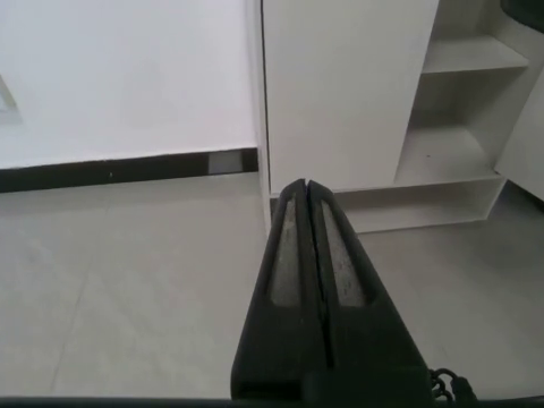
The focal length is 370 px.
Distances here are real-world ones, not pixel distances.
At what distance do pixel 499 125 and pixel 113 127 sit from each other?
89.1 cm

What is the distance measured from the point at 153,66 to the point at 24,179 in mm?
476

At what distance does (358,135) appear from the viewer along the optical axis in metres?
0.690

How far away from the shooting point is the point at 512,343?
0.686 m

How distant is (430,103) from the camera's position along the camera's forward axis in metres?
0.970

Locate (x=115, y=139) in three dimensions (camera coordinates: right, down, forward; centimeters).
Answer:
(-40.3, -16.4, 95.0)

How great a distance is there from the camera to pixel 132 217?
3.049ft

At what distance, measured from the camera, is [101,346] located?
69.3cm

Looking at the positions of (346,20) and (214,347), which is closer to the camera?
(346,20)

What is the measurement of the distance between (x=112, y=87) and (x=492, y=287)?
954 millimetres

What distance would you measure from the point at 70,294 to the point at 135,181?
35.1 centimetres

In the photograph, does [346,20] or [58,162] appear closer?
[346,20]

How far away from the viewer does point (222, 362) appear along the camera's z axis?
65.7cm

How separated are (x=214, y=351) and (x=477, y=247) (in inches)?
24.88

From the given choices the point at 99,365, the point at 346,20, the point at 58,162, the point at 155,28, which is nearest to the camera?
the point at 346,20

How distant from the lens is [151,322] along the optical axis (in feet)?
2.381

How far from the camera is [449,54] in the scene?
2.416ft

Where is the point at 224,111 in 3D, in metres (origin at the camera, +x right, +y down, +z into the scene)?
(-0.120, -0.232, 0.935)

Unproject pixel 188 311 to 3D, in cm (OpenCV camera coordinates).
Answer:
(-16.9, 21.5, 74.3)

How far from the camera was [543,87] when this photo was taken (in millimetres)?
668

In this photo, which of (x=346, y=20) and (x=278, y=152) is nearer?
(x=346, y=20)

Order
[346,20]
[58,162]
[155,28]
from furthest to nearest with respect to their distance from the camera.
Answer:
[58,162] > [155,28] > [346,20]

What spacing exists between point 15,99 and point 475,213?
3.677ft
